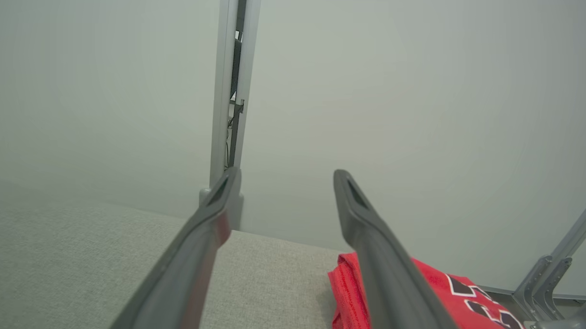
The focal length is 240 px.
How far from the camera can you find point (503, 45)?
51.0 centimetres

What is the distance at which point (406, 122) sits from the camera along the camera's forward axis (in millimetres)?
584

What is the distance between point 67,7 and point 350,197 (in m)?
0.786

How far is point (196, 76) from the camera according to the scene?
0.567 meters

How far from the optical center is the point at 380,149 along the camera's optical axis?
0.613 m

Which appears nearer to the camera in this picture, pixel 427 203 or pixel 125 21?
pixel 125 21

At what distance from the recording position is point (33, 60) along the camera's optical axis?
0.569m

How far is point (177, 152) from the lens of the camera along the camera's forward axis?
25.23 inches

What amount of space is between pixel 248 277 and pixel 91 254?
0.584 feet

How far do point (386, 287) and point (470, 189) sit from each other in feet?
2.444

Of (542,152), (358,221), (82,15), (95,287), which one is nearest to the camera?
(358,221)

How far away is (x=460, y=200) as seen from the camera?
2.139 feet

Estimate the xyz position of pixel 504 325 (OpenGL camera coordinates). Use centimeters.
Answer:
(21.0, -15.9, -20.9)

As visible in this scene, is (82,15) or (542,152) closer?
(82,15)

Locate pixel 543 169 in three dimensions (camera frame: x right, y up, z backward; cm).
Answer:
(67.7, -1.3, -60.3)

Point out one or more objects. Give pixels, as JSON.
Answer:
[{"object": "garment", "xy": [456, 311]}]

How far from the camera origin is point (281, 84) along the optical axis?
0.571 meters

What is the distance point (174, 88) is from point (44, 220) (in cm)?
39.6
